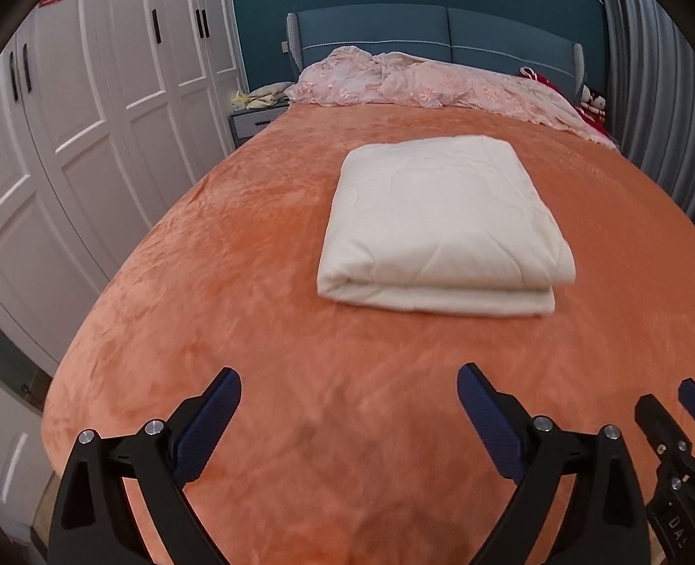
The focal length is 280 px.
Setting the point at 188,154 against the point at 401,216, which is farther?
the point at 188,154

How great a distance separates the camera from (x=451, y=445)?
0.19 meters

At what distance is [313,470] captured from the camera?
0.597 ft

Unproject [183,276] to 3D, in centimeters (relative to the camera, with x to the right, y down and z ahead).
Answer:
(-23.5, -1.0, 35.3)

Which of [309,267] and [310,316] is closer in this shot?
[310,316]

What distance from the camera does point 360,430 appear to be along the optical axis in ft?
0.67

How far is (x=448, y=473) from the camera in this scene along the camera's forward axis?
169mm

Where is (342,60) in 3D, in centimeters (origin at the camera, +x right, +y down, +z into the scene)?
(-2.7, -116.0, 112.3)

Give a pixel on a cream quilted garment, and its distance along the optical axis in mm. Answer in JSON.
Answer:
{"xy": [442, 223], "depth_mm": 238}

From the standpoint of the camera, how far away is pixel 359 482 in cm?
17.3

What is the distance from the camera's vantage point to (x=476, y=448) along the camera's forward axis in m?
0.18

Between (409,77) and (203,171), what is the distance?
1.22 metres

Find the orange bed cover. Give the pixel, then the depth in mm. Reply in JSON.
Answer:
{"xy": [256, 273], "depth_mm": 347}

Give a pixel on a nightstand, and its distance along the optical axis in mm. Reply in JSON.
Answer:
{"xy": [251, 123], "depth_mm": 1534}

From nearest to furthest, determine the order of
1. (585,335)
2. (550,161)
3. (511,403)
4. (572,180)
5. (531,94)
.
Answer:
1. (511,403)
2. (585,335)
3. (572,180)
4. (550,161)
5. (531,94)

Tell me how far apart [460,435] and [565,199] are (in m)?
0.54

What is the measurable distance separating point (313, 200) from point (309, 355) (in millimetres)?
295

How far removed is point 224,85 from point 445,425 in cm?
207.0

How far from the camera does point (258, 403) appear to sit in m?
0.23

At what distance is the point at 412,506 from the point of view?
15.4 cm
